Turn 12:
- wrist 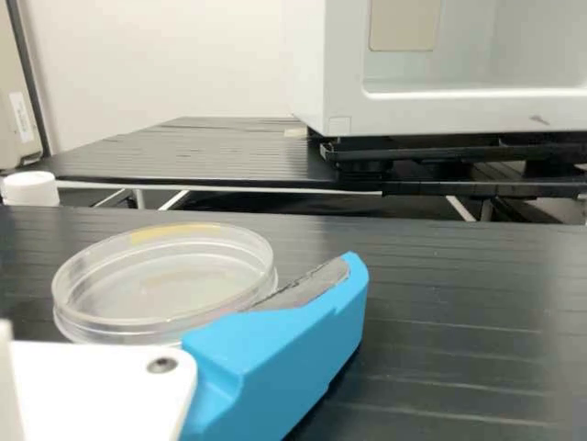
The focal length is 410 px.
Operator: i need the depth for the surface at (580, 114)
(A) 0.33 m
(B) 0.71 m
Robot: (A) 0.33 m
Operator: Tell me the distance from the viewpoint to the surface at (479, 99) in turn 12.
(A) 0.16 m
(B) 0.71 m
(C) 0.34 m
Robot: (C) 0.34 m
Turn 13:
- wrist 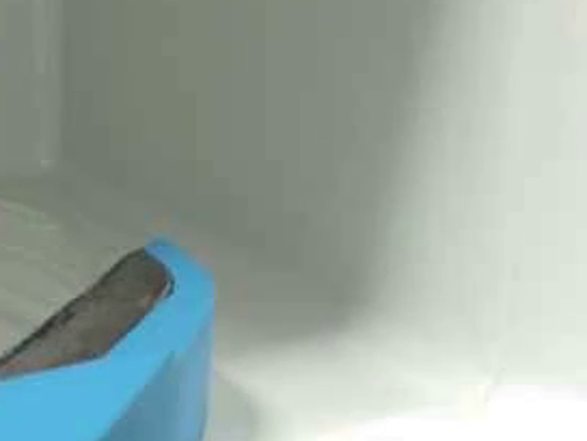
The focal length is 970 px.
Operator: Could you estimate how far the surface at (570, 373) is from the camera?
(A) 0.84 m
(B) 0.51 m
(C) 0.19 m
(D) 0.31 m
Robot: (C) 0.19 m
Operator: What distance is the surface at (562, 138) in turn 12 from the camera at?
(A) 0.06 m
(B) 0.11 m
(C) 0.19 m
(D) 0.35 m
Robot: (D) 0.35 m
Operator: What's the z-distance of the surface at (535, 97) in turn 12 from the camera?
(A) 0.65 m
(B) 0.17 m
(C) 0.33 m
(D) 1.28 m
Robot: (C) 0.33 m
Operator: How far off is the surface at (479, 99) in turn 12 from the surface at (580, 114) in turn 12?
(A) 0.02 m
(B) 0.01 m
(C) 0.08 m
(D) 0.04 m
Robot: (C) 0.08 m
